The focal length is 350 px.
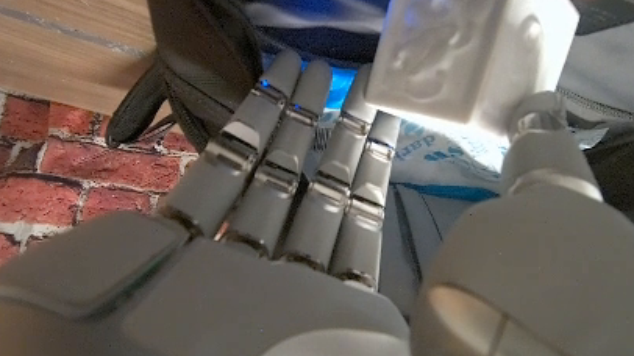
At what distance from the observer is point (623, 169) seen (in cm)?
25.8

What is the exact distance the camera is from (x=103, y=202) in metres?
0.553

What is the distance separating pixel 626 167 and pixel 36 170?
0.690 m

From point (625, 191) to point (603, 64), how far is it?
14.9 centimetres

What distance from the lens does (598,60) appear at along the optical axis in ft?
0.530

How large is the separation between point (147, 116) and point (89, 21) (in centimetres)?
10.8

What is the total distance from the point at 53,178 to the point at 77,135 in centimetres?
7.2

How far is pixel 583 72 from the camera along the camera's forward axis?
7.12 inches

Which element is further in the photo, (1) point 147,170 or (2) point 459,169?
(1) point 147,170

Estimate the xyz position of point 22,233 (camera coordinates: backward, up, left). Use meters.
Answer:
(-0.504, -0.070, 0.396)

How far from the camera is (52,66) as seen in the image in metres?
0.451

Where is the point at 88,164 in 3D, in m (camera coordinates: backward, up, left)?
(-0.558, 0.019, 0.344)

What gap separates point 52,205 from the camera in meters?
0.518

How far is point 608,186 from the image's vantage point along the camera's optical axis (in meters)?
0.274

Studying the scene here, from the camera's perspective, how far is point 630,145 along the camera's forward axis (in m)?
0.249

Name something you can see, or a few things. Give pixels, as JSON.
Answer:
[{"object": "small white cube-shaped box", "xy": [478, 35]}]
